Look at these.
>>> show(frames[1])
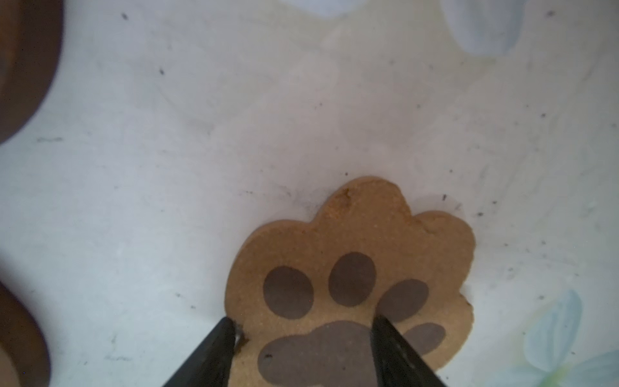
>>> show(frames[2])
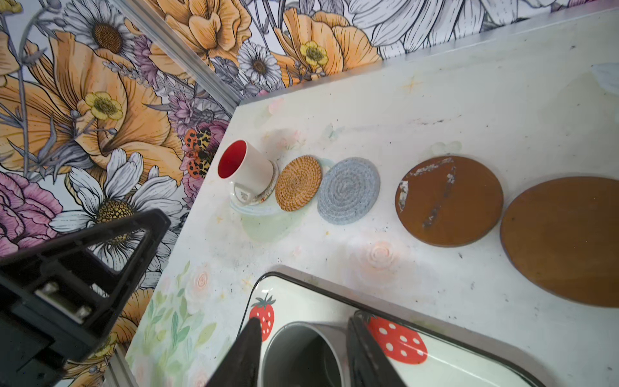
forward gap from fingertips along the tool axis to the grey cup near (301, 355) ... 0.081 meters.
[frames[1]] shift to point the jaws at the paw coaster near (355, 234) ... 0.021 meters right, 0.041 meters up.
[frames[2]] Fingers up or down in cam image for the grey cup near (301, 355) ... Down.
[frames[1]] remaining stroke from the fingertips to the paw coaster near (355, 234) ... 0.007 meters.
